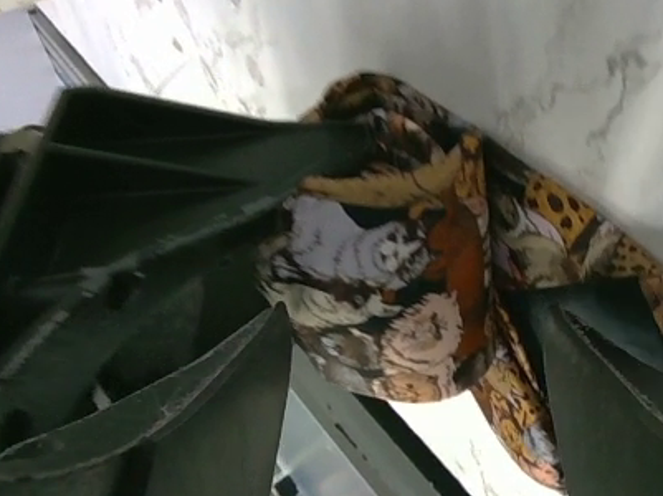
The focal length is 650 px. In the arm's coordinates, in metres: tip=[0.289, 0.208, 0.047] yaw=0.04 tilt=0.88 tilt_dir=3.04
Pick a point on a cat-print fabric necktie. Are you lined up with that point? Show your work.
Cat-print fabric necktie: at (389, 263)
Where the gripper would land if lowered vertically: (455, 297)
Offset right in the picture ≈ -0.013 m
Offset up in the picture ≈ 0.009 m
Picture right, in the arm's axes = (cos(yaw), sin(yaw)) = (cos(0.04), sin(0.04)) = (0.999, 0.040)
Picture up, in the arm's axes = (-sin(yaw), cos(yaw)) = (-0.040, 0.999)
Move = offset right × picture right + offset up × picture up = -0.013 × (0.999, 0.040) + 0.009 × (-0.040, 0.999) = (-0.013, 0.008) m
New position = tip + move = (0.289, 0.208) + (-0.013, 0.008) = (0.276, 0.216) m
Distance to move = √((-0.013)² + 0.008²) = 0.015 m
Lined up (within 0.02 m)? 0.015 < 0.02, so yes
